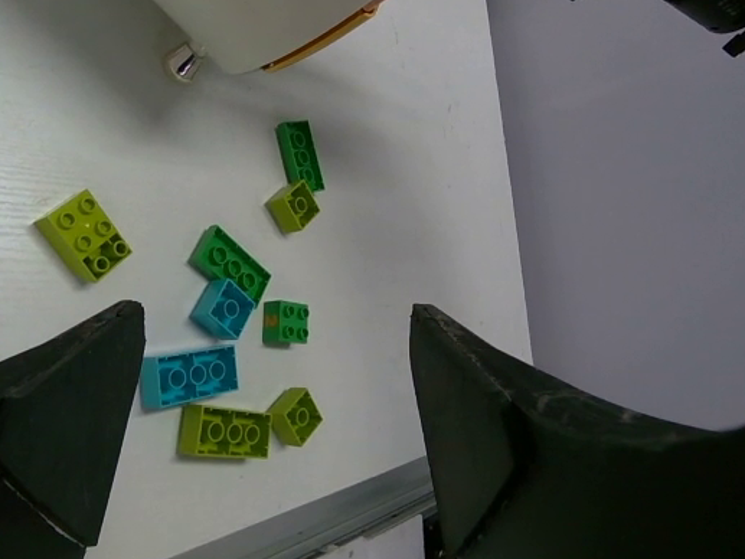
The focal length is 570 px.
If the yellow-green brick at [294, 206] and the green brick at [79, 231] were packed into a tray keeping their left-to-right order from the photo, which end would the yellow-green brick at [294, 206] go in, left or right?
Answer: Right
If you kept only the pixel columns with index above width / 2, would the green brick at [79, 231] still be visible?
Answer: No
